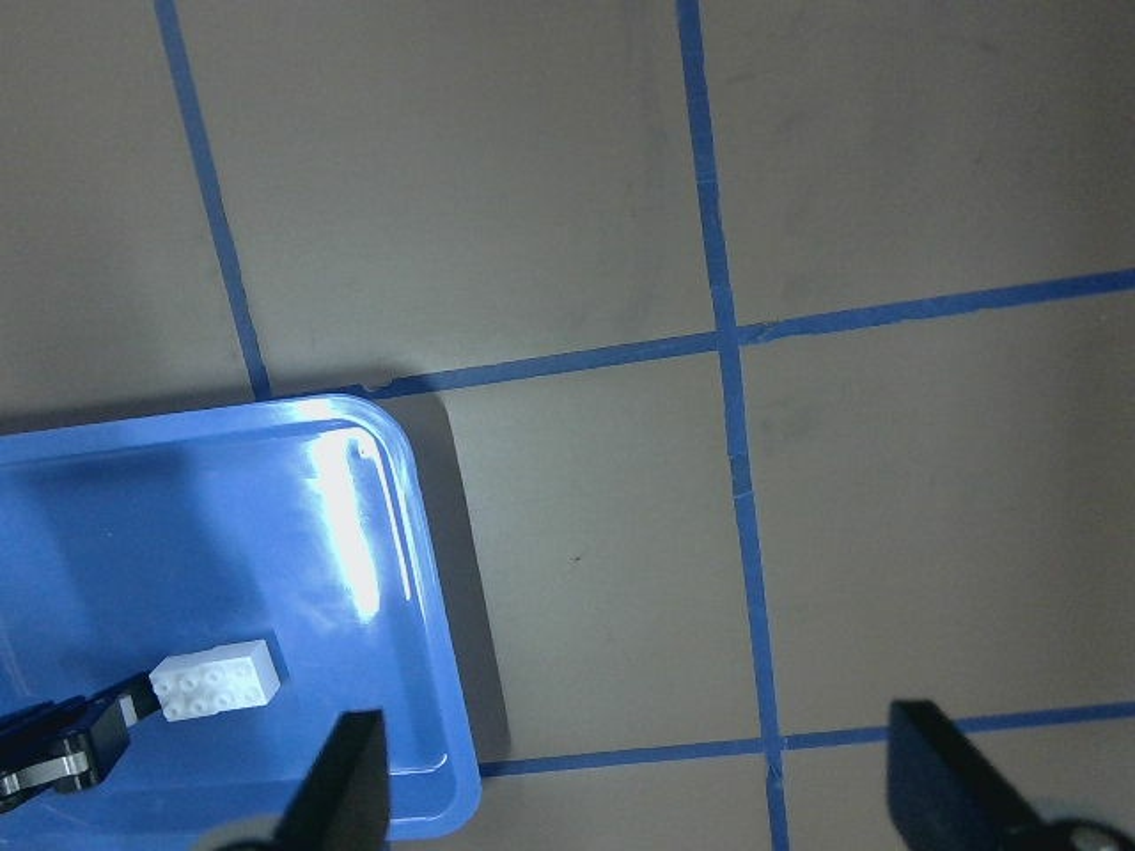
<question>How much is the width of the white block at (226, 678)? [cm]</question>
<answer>Maybe 3.6 centimetres.</answer>
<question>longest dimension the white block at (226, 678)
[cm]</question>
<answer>I'd guess 6.8 centimetres.</answer>
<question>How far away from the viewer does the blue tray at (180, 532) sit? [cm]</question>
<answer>Maybe 46.6 centimetres.</answer>
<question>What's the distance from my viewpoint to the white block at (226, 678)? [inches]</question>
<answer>I'd say 18.3 inches.</answer>
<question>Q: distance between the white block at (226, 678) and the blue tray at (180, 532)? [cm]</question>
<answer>Close to 8.6 centimetres.</answer>
